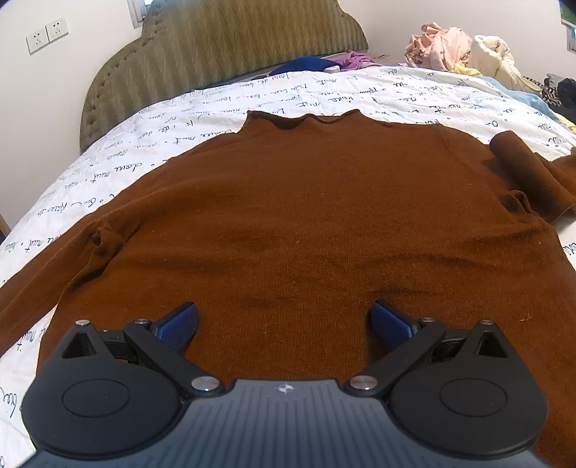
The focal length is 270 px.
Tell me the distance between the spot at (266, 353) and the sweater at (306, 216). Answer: It comes to 10.8 centimetres.
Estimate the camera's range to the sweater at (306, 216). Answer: About 20.3 centimetres from the camera.
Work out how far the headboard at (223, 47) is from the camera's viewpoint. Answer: It's roughly 101.7 centimetres from the lens.
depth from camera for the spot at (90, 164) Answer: Depth: 38.5 centimetres.
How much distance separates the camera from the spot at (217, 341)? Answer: Roughly 13.9 centimetres.
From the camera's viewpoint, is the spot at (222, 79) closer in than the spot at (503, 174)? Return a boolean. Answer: False
